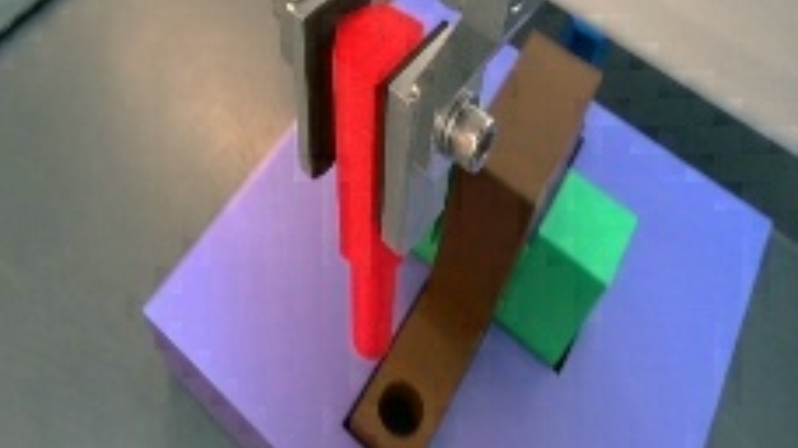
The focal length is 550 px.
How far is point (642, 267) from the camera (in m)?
0.273
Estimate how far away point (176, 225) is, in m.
0.334
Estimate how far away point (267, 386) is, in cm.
24.1
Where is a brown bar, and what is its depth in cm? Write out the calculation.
Position in the image: (491, 215)
Edge pixels: (441, 243), (507, 276)
Size in pixels = sqrt((507 - 441)^2 + (276 - 243)^2) = 74 px
True size ≈ 2.8 cm
Depth = focal length * true size / size in pixels = 550 * 2.8 / 74 = 20.8 cm
